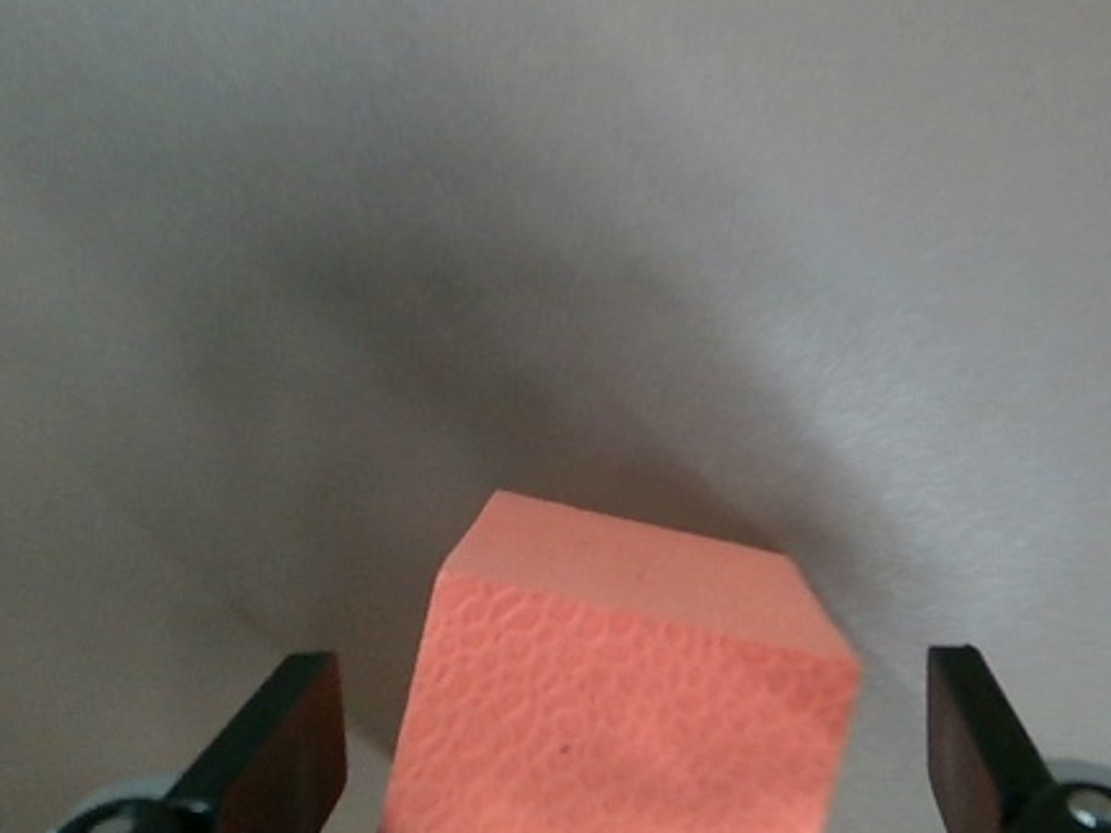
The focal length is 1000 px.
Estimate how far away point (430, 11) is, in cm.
19.5
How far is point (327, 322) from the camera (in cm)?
19.2
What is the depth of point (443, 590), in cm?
13.5
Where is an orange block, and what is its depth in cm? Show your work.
Pixel: (636, 692)
Endpoints: (411, 696), (833, 793)
Size in the image = sqrt((833 - 411)^2 + (793 - 696)^2) = 433 px
True size ≈ 5.9 cm
Distance = focal length * true size / size in the image = 1000 * 5.9 / 433 = 13.6 cm
